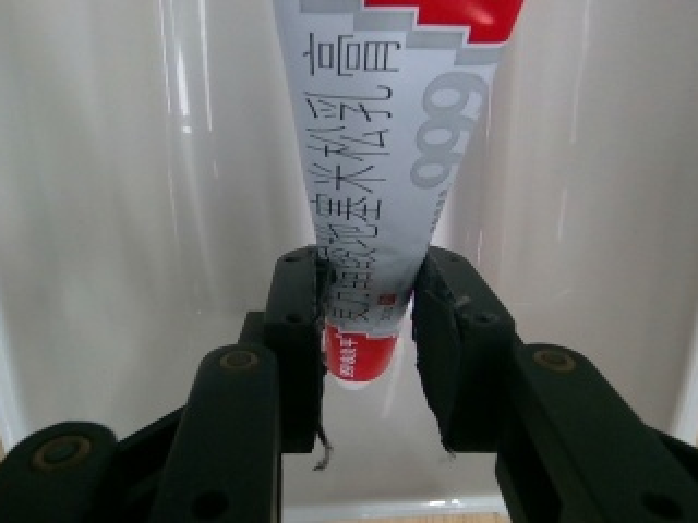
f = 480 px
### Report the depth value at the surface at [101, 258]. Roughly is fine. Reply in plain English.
In camera coordinates, the surface at [101, 258] has a depth of 22 cm.

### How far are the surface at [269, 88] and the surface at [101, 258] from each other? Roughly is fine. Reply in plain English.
Measured in 3D, the distance from the surface at [269, 88] to the surface at [101, 258] is 11 cm.

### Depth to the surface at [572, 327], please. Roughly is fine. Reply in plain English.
The distance between the lens and the surface at [572, 327] is 26 cm.

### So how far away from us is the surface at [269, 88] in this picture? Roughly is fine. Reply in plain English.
In camera coordinates, the surface at [269, 88] has a depth of 21 cm.

